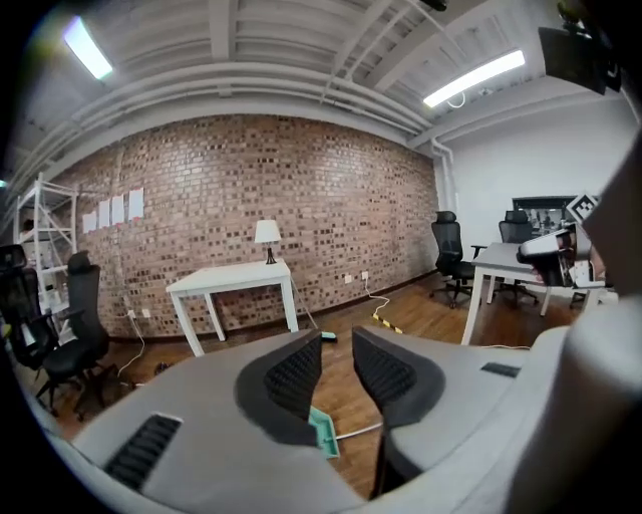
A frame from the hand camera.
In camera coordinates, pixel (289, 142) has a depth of 1.33 m.
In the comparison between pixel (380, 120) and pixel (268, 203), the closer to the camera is pixel (268, 203).
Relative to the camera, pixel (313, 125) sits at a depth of 1.40 m.
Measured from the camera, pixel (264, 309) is 1.42 m away.
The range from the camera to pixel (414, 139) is 1.85 m.
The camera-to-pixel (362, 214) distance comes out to 1.78 m.
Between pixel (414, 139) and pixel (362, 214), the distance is 1.64 m.
